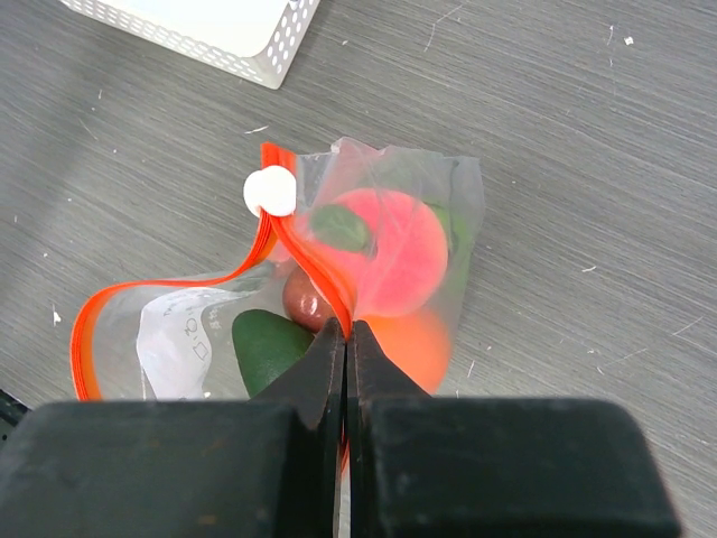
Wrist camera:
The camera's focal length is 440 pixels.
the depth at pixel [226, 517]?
3.0 centimetres
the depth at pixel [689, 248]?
37.6 centimetres
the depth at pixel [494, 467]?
3.1 centimetres
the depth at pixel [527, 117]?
40.3 centimetres
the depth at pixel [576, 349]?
38.6 centimetres
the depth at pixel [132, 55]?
47.2 centimetres
